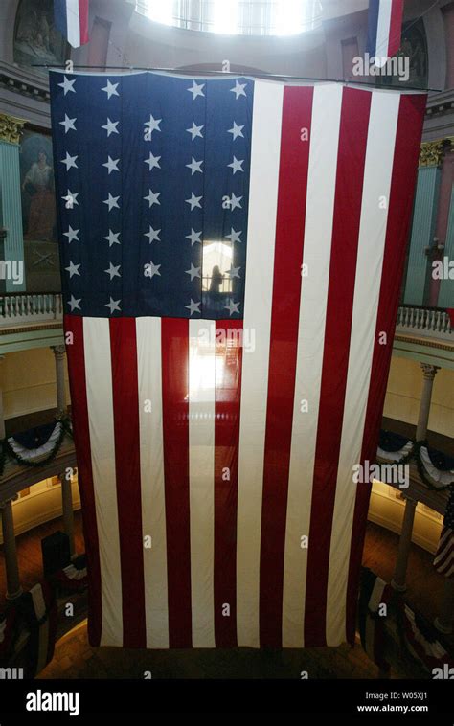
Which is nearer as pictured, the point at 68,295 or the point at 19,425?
the point at 68,295

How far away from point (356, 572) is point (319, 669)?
658 centimetres

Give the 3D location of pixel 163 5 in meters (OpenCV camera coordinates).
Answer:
(-1.98, -11.10, 13.66)

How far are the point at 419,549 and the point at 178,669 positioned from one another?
854cm

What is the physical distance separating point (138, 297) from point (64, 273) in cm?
107

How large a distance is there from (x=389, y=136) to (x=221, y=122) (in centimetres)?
226

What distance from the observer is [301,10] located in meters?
13.8

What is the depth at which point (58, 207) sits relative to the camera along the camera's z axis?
236 inches

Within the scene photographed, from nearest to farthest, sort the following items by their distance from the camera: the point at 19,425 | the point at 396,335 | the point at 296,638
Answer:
the point at 296,638 → the point at 396,335 → the point at 19,425

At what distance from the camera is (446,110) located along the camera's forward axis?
38.8 ft

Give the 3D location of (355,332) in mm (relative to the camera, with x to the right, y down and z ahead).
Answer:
(1852, -434, 6328)

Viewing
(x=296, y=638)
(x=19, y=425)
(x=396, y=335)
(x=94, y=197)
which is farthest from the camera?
(x=19, y=425)

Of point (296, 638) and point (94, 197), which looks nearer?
point (94, 197)

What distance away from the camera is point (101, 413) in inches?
256

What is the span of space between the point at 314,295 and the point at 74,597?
10331 millimetres

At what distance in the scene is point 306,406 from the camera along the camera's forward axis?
650 centimetres

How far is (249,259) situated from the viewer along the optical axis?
6.12 metres

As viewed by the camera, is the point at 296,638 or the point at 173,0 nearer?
the point at 296,638

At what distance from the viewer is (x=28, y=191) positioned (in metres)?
12.7

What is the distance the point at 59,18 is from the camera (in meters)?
5.73

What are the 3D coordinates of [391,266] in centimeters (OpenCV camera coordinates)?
(232, -136, 621)

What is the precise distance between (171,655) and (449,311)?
11.5m

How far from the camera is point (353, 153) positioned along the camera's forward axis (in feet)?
19.6
